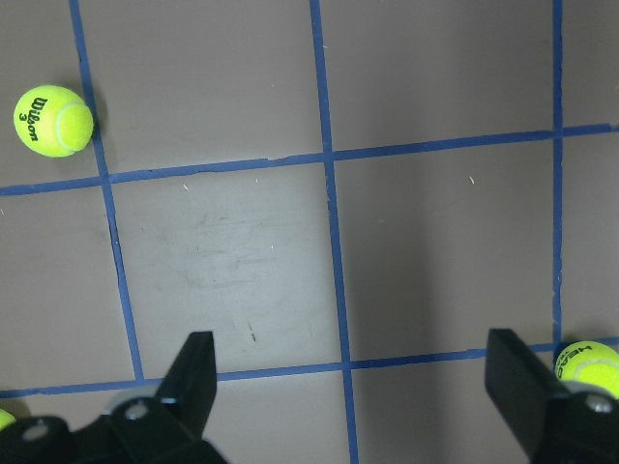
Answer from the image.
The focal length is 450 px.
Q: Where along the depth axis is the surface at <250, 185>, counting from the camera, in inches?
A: 18.9in
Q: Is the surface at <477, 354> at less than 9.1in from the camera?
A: nope
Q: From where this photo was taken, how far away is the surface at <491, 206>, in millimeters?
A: 483mm
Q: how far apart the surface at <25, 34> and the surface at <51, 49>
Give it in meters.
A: 0.029m
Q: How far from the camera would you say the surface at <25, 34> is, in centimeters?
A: 45.2cm
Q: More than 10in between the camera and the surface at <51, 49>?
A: yep
